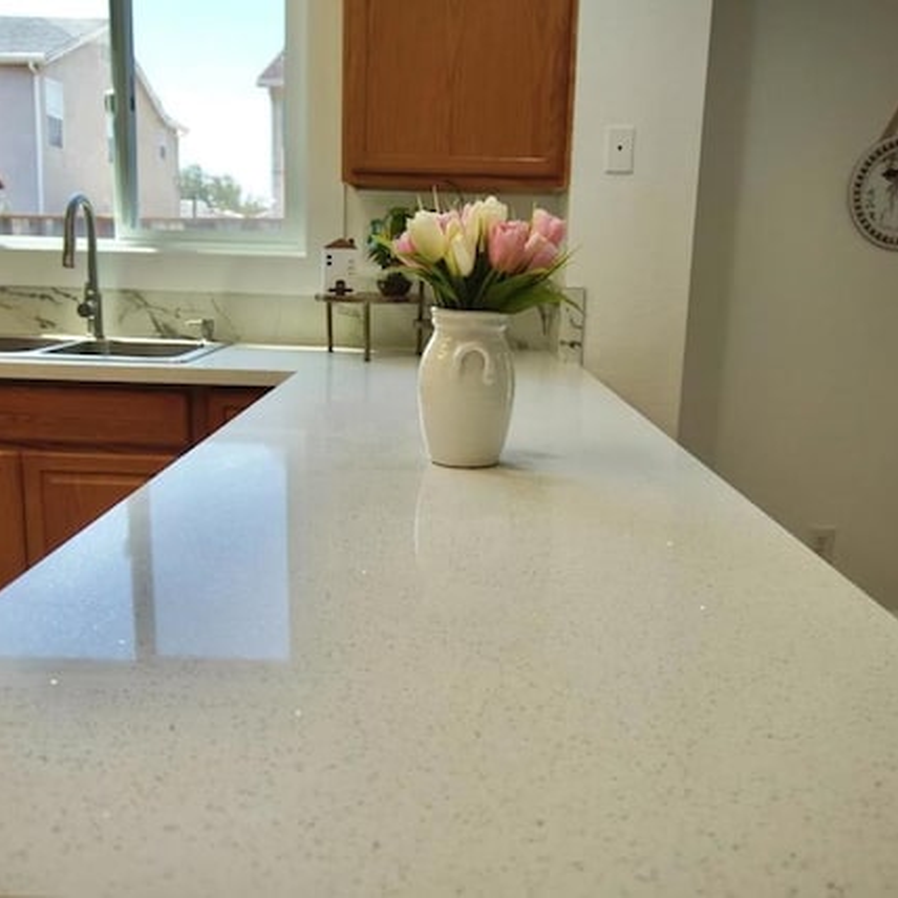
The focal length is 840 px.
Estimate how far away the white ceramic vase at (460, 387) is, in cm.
109.7
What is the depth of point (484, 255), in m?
1.082
